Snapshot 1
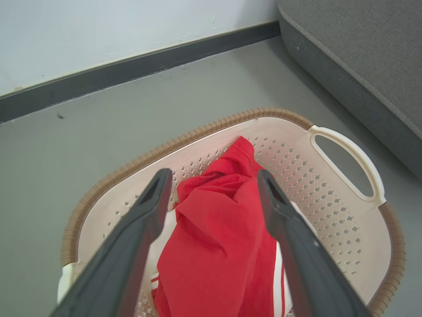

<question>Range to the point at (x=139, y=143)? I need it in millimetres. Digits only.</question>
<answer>387</answer>
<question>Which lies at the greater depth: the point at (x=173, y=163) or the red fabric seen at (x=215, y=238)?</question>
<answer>point at (x=173, y=163)</answer>
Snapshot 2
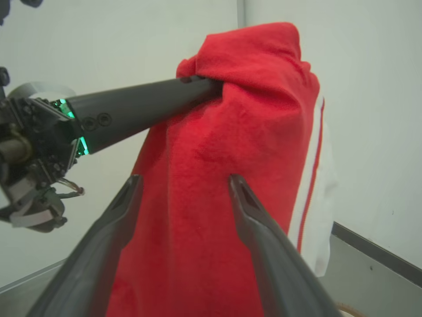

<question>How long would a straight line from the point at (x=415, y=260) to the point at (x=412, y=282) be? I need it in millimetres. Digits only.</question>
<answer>65</answer>
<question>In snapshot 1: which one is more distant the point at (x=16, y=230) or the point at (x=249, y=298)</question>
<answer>point at (x=16, y=230)</answer>
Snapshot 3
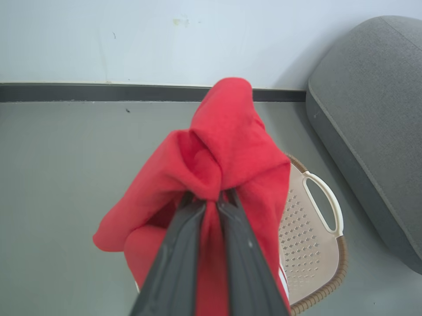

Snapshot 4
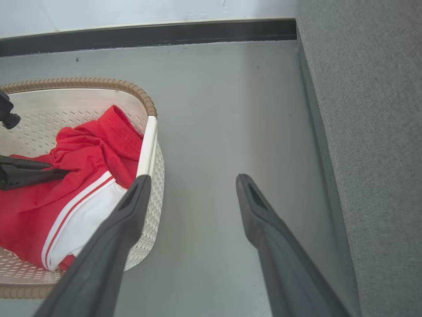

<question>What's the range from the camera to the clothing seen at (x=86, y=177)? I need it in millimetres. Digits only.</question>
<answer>255</answer>
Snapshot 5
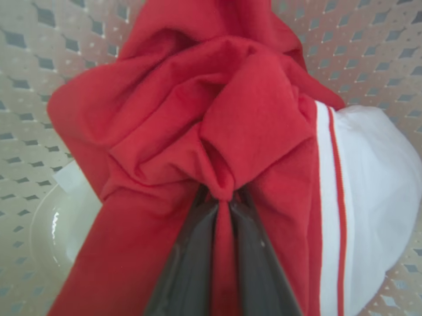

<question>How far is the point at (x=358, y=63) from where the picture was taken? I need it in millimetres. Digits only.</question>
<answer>133</answer>
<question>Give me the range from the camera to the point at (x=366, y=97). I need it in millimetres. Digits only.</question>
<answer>142</answer>
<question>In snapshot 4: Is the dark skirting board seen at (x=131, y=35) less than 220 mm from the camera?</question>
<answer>No</answer>
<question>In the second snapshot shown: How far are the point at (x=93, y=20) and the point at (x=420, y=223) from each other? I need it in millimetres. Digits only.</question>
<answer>934</answer>
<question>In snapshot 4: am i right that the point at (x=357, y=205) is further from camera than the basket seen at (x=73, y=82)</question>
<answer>No</answer>
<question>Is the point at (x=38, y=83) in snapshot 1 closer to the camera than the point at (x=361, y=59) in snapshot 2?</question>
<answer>Yes</answer>
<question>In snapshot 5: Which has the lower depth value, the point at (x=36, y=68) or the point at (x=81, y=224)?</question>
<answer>point at (x=36, y=68)</answer>
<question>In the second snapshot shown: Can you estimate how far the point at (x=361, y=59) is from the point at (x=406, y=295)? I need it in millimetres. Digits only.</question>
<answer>582</answer>
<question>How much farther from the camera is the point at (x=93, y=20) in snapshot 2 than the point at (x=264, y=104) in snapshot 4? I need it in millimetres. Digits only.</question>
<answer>127</answer>
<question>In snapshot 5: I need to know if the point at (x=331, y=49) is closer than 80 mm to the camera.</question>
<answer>No</answer>
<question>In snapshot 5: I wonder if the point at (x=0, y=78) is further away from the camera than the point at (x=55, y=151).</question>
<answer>No</answer>
